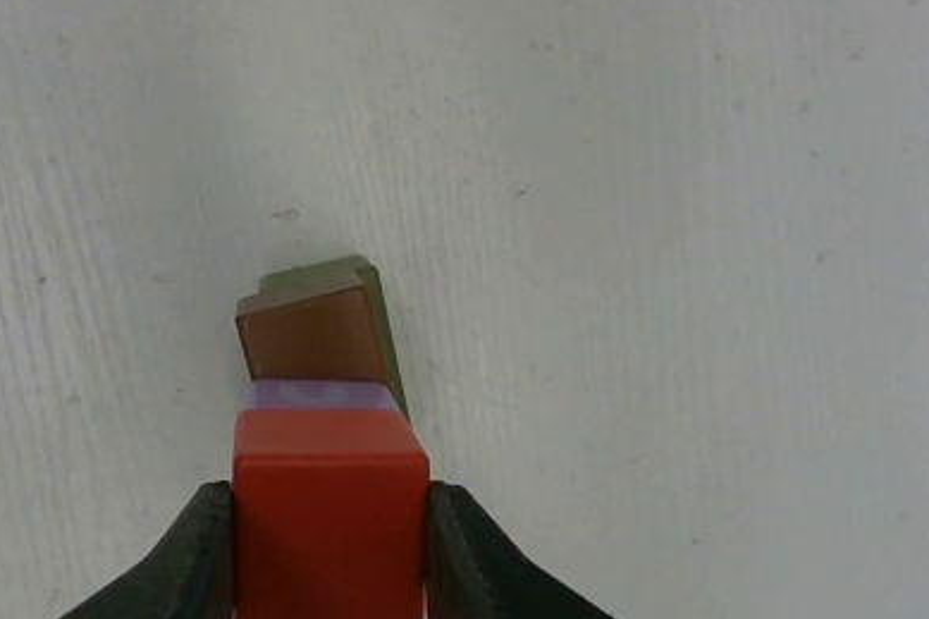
**Question:** If the two vertical halves of the frame changed places, would the brown block at 316,331 be found to the right of the centre line?
**Answer:** yes

**Question:** If the gripper ignored the item closer to the image's bottom edge, which of the orange-red block at 328,541 or the brown block at 316,331 would it pick?
**Answer:** the brown block

**Question:** To centre the brown block at 316,331 in the next shot, should the wrist yaw left or right?
**Answer:** left

